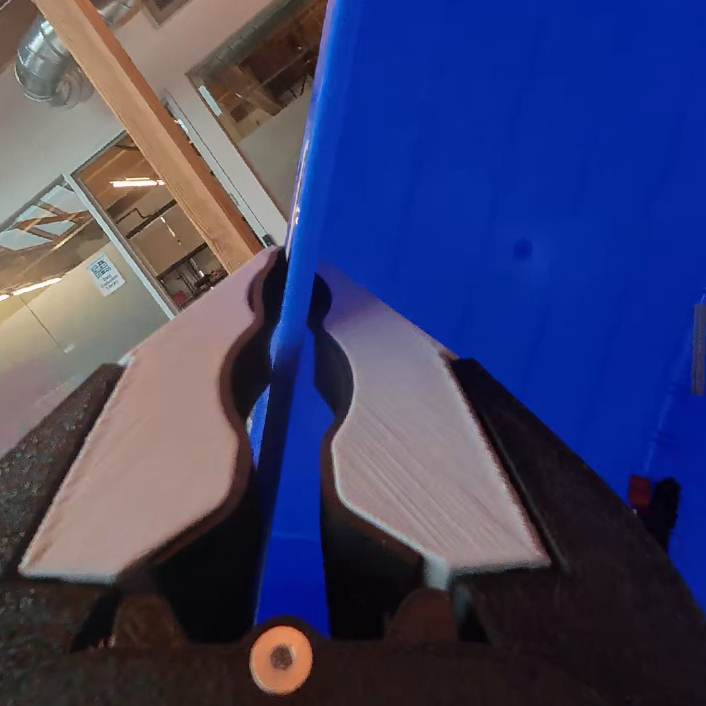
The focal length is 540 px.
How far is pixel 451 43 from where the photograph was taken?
186mm

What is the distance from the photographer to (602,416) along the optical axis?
253 millimetres

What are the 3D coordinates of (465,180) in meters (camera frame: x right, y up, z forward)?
(0.040, 0.067, 0.202)

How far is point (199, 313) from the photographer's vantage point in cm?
10.5

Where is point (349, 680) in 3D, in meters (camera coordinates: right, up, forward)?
(-0.001, -0.030, 0.053)

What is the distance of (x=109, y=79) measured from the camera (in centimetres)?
229.4

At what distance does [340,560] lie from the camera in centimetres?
8.0

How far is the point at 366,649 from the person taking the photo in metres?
0.055

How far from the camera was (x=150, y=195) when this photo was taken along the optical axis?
156.45 inches

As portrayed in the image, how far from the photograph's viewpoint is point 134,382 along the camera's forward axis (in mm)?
89

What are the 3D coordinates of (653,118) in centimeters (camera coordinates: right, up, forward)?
(11.4, 9.3, 21.3)

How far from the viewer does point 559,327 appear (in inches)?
9.16
